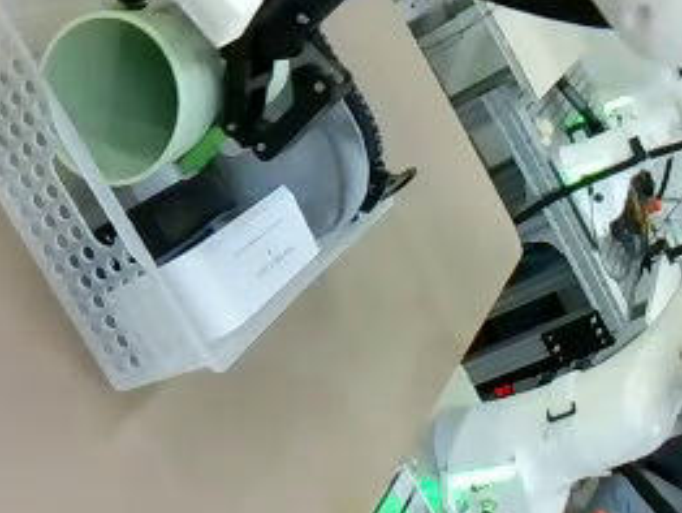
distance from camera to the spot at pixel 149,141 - 50 cm
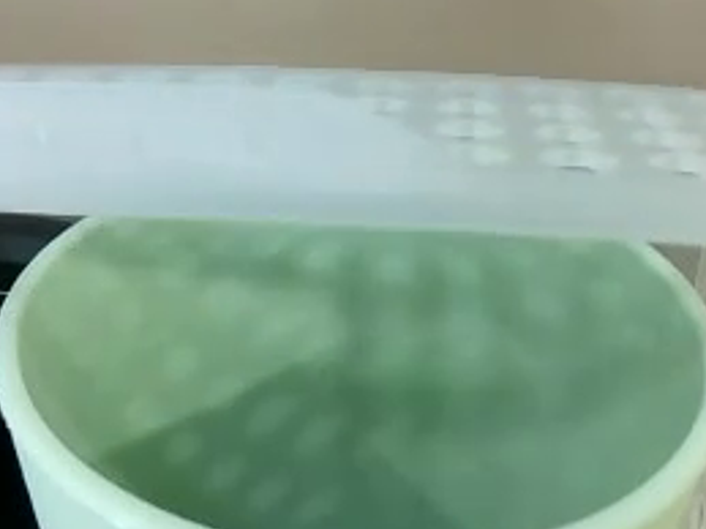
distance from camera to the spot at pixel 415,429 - 13 cm
